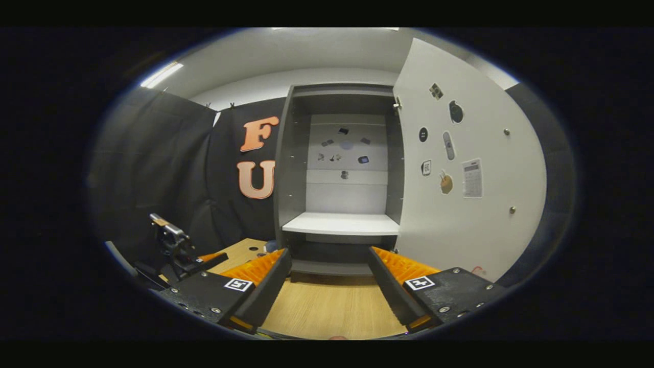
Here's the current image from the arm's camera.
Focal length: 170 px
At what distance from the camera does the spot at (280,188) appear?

47.4 centimetres.

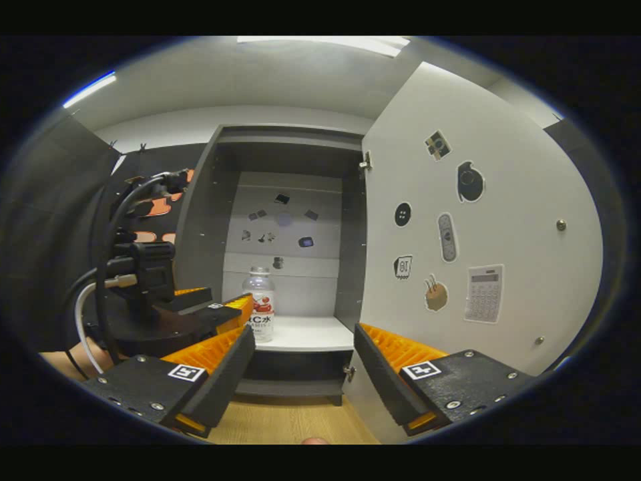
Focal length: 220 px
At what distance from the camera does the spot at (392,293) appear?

29.2 centimetres.

